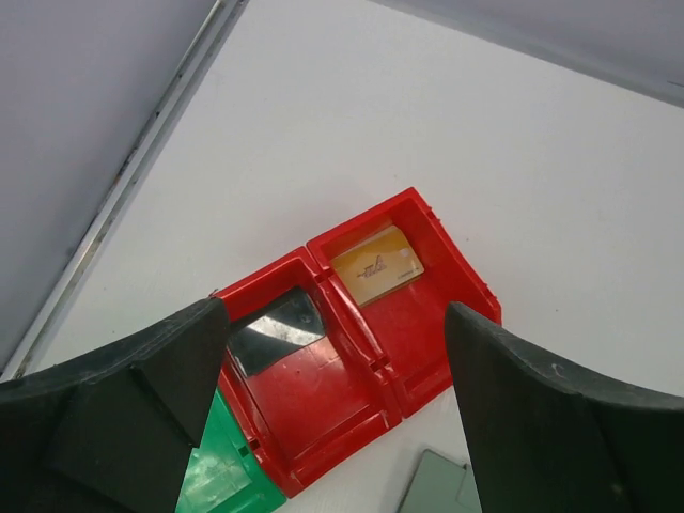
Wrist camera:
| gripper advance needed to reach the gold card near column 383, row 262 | 0.188 metres. |
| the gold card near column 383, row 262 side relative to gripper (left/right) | Right. |
